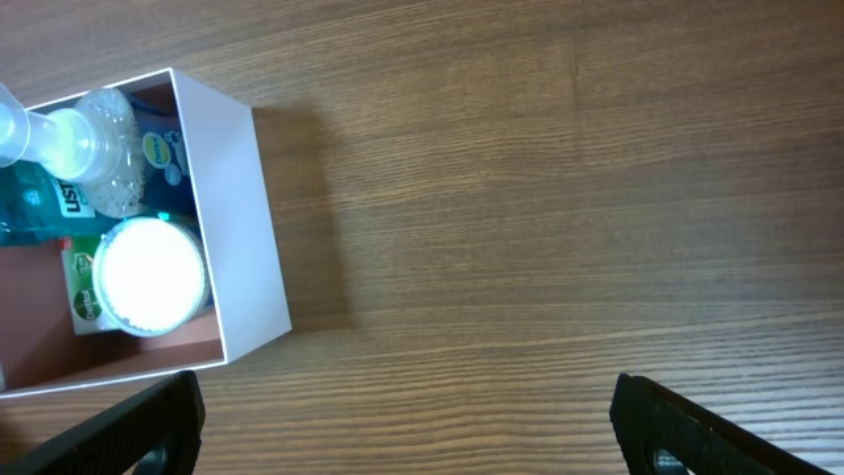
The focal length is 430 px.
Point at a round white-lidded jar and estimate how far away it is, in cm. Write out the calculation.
Location: (150, 268)
Edge pixels: (140, 218), (160, 334)
Size in pixels = sqrt((160 - 140)^2 + (334 - 218)^2) = 118 px
Real size: about 7.9 cm
Depth = focal length * real size / size in pixels = 430 * 7.9 / 118 = 28.8 cm
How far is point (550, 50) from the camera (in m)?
0.318
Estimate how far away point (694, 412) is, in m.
0.072
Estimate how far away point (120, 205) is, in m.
0.268
